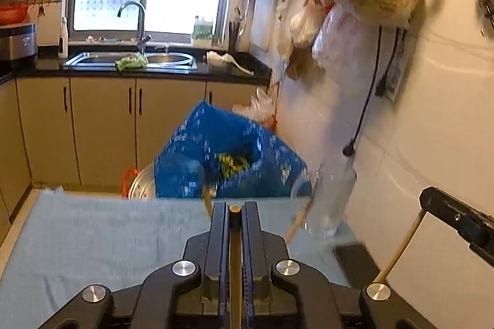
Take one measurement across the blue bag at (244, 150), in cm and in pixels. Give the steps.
Real span ≈ 40.0 cm
Edges: (163, 150), (292, 150)
Apparent span = 292 - 163 = 129 px
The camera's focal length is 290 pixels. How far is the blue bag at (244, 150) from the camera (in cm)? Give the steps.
Distance = focal length · real span / apparent span = 290 · 40.0 / 129 = 89.9 cm
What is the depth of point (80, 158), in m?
1.521
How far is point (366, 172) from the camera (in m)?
0.744
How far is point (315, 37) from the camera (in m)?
0.924
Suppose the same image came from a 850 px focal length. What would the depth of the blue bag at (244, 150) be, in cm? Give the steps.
Distance = focal length · real span / apparent span = 850 · 40.0 / 129 = 263.6 cm
